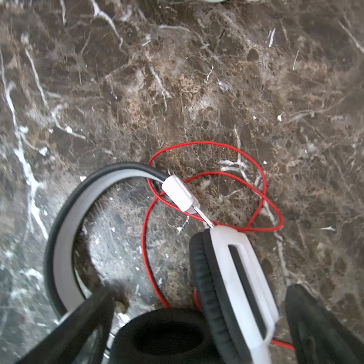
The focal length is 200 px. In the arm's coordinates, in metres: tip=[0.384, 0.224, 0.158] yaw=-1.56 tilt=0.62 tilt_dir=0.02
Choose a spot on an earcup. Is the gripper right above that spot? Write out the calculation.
Earcup: pixel (243, 284)
Going straight down, the gripper lands at: (198, 264)
Error right in the image ≈ 0.033 m
Error up in the image ≈ -0.011 m
Image right, in the arm's axes = (cos(yaw), sin(yaw)) = (cos(-1.56), sin(-1.56)) = (0.011, -1.000)
Image up, in the arm's axes = (-sin(yaw), cos(yaw)) = (1.000, 0.011)
Move = error right × image right + error up × image up = 0.033 × (0.011, -1.000) + (-0.011) × (1.000, 0.011) = (-0.011, -0.033) m
Goal = tip + move = (0.384, 0.224) + (-0.011, -0.033) = (0.373, 0.191) m
Distance to move = √((-0.011)² + (-0.033)²) = 0.035 m
Lined up (within 0.02 m)? 0.035 ≥ 0.02, so no
